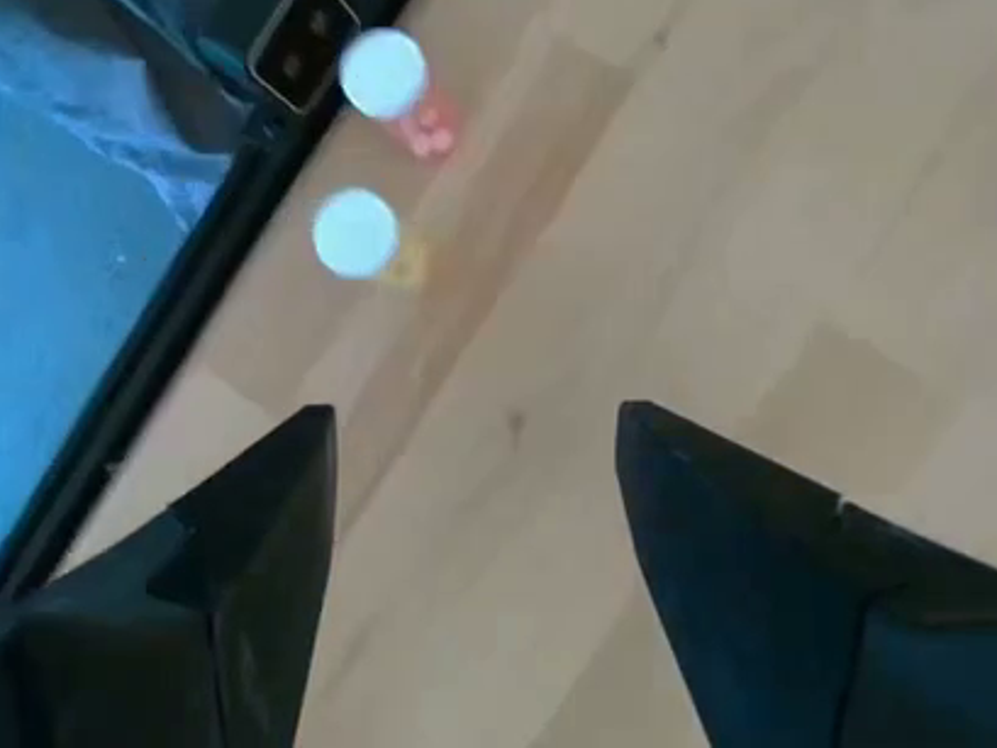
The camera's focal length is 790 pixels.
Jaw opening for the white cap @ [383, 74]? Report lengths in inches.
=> About 1.1 inches across.
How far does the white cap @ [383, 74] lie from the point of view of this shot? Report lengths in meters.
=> I'd say 0.248 meters.
